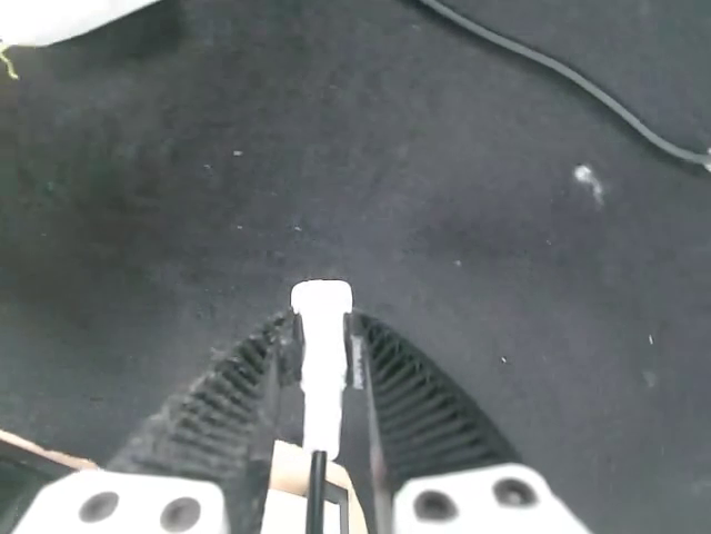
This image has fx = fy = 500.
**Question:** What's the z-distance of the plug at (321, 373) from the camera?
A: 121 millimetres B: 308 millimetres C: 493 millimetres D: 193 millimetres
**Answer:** A

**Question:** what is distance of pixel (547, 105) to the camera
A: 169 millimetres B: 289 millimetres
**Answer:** A

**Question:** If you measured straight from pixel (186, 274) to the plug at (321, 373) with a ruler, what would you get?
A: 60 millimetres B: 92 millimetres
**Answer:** B

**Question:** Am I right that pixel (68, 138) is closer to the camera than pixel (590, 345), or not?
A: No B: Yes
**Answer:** B

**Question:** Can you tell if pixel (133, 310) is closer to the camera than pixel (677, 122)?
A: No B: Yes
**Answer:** A

